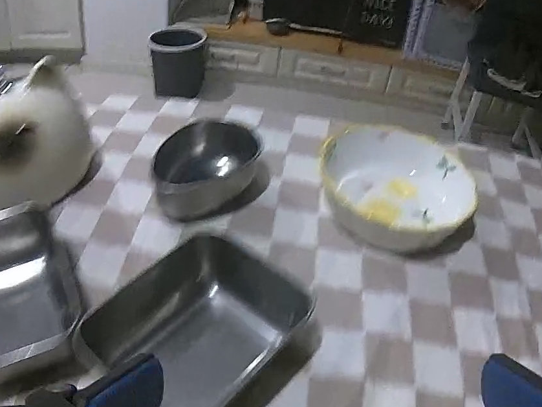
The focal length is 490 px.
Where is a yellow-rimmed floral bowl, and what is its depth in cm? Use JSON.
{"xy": [398, 188], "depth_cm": 45.1}
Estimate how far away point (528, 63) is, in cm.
148.6
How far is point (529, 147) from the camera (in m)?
1.88
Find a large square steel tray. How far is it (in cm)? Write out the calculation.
Location: (201, 324)
Edges: (141, 272), (250, 381)
Span in the image = √((250 - 141)² + (381 - 272)²) = 154 px
Real span ≈ 9.8 cm
Distance = focal length × real span / span in the image = 490 × 9.8 / 154 = 31.2 cm
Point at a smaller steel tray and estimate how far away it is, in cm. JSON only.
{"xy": [0, 298], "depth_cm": 30.2}
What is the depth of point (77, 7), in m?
1.75
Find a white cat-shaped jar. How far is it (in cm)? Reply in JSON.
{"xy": [7, 149], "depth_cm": 31.3}
